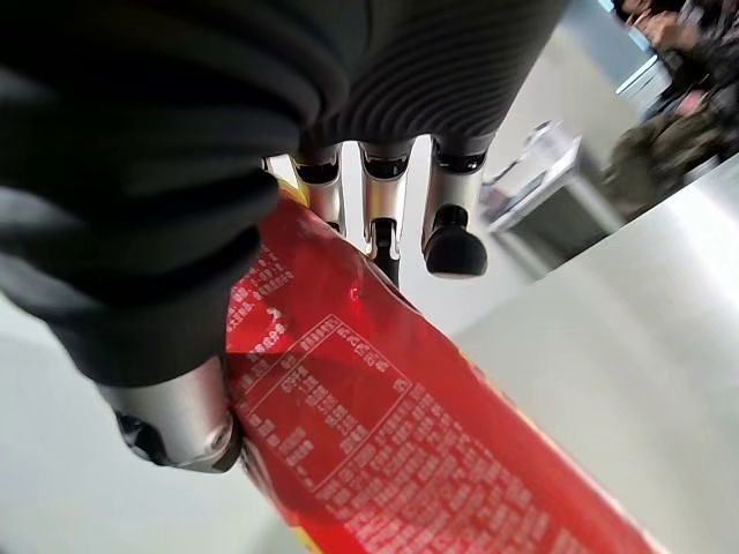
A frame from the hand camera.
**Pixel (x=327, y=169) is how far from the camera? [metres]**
0.121 m

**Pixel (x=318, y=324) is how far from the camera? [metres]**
0.094 m

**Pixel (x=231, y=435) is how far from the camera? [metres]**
0.083 m

